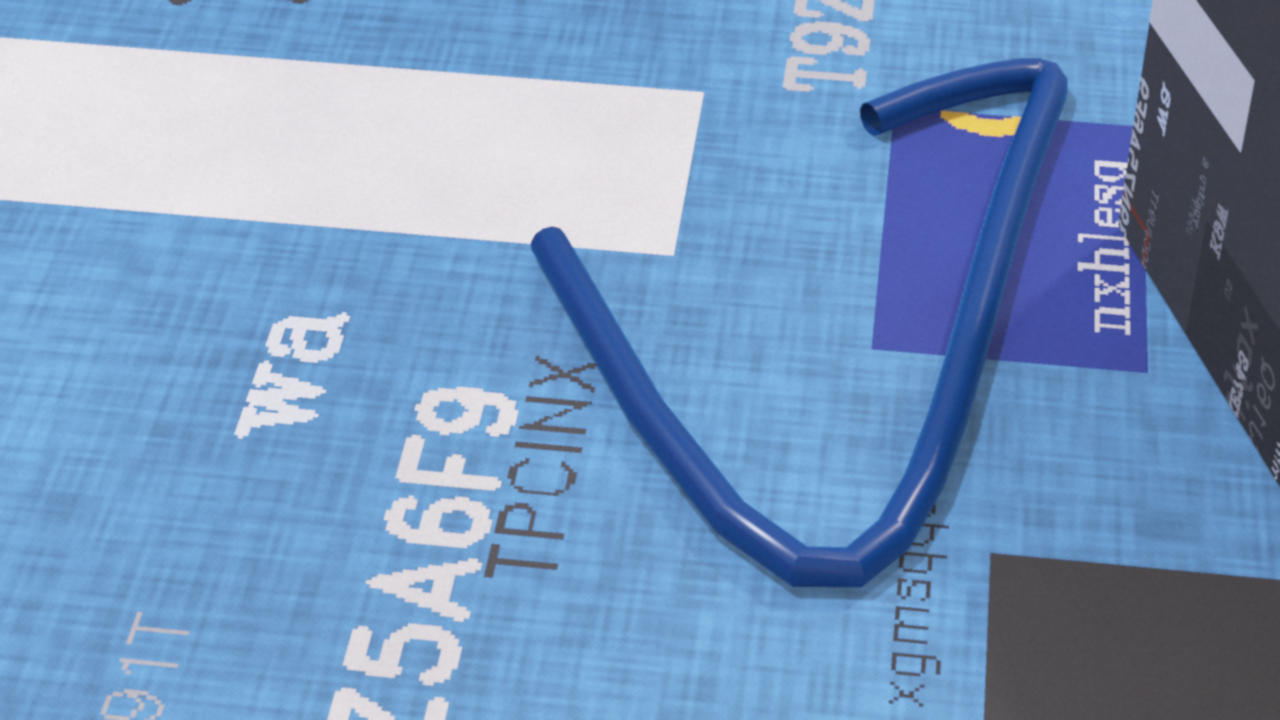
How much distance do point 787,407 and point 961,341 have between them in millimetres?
30

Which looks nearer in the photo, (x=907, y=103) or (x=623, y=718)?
(x=623, y=718)

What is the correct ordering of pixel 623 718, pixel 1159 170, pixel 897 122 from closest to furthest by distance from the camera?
pixel 623 718, pixel 1159 170, pixel 897 122

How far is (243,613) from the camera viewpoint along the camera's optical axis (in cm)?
38.7

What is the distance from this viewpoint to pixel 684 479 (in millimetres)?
402

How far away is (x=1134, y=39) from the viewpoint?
497mm

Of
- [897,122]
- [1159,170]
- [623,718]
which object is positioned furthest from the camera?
[897,122]

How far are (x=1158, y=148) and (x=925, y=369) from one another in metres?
0.052

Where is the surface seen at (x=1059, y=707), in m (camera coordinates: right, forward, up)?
(0.058, 0.374, -0.048)

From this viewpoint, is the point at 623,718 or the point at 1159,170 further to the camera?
the point at 1159,170

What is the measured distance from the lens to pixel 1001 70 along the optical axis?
47.9 cm

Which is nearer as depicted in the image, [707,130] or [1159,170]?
[1159,170]

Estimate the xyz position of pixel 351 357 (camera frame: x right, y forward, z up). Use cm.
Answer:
(-4.6, 42.9, 0.0)

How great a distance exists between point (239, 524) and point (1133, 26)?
20.0 cm

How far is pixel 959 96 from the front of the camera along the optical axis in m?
0.477

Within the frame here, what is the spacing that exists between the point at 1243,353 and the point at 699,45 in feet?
0.424

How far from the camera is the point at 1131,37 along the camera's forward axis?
49.7 centimetres

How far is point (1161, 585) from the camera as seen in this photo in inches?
15.43

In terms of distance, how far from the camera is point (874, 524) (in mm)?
394

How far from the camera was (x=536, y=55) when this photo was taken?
0.492 meters

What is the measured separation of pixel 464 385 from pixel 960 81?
0.113 m

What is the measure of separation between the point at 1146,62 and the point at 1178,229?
1.07 inches

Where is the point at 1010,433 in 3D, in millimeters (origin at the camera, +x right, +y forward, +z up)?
(57, 416, -11)
